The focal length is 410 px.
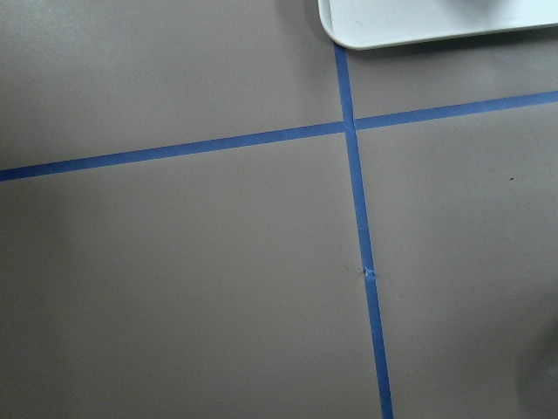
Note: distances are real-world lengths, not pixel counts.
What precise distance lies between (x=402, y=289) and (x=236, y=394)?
180 mm

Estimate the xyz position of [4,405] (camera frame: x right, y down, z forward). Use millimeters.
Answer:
(-261, 184, 382)

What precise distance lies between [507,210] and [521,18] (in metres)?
0.168

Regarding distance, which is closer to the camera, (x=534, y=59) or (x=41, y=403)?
(x=534, y=59)

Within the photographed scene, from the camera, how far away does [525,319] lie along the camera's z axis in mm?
365

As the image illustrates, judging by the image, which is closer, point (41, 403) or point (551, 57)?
point (551, 57)

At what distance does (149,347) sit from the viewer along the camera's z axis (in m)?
0.376

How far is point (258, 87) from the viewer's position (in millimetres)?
365

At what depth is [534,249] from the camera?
14.30 inches

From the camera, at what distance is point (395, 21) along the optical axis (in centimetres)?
35.6

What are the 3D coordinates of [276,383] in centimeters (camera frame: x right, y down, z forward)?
(-0.2, 15.8, 37.4)

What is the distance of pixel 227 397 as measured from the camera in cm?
37.6

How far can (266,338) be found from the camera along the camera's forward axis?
14.68 inches

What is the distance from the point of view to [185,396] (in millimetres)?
377

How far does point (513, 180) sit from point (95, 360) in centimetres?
41.6

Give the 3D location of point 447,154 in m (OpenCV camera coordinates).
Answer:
(0.150, -0.051, 0.362)

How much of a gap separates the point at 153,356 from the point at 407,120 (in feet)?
1.039

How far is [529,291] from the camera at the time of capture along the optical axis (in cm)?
36.5

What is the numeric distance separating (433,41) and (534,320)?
0.874 ft

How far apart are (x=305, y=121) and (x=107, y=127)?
0.180m
